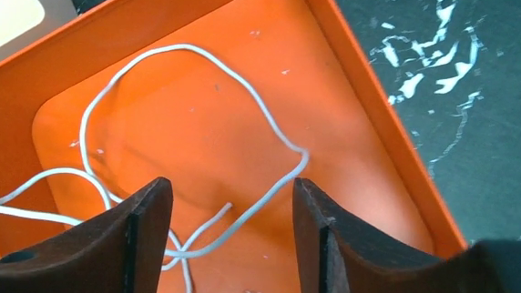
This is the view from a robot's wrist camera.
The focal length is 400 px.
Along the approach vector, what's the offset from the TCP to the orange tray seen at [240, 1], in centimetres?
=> 12.5
